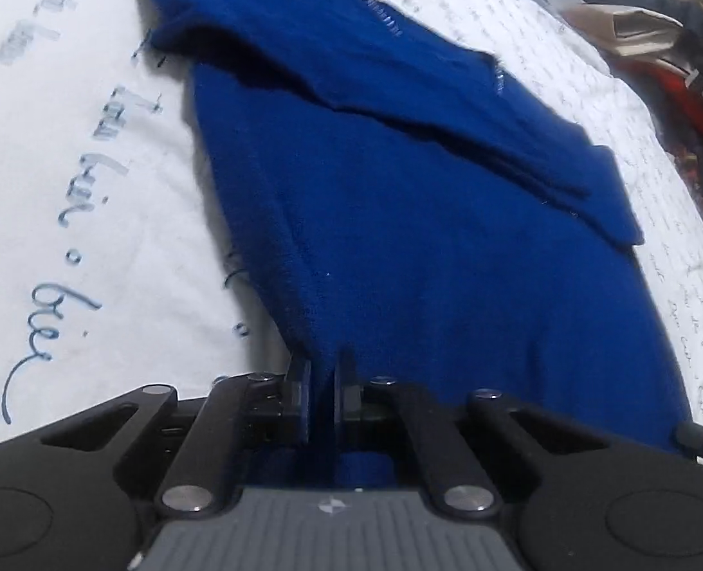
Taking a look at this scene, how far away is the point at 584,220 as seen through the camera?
14.57 inches

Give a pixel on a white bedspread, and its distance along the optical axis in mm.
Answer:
(13,136), 144 mm

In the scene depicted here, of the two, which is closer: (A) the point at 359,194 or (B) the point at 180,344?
(B) the point at 180,344

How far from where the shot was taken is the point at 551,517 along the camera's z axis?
0.186 feet

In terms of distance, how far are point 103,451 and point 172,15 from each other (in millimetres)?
219

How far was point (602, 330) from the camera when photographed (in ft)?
0.953

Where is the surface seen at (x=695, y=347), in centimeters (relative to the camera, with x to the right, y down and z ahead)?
(37.1, 7.4, 41.6)

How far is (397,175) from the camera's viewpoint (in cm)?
24.9

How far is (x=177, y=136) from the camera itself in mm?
190

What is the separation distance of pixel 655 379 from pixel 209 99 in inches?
13.71

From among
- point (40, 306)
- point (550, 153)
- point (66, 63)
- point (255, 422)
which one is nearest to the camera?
point (255, 422)

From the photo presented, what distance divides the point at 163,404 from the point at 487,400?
64mm

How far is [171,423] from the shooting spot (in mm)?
86

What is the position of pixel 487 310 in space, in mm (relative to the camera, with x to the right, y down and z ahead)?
(68, 13, 234)

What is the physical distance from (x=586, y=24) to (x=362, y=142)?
1.918 metres

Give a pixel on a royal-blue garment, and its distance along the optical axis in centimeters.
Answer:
(433, 215), 24.9 centimeters

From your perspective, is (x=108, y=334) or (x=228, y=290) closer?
(x=108, y=334)

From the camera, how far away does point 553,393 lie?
229mm

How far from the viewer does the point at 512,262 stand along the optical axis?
0.885ft
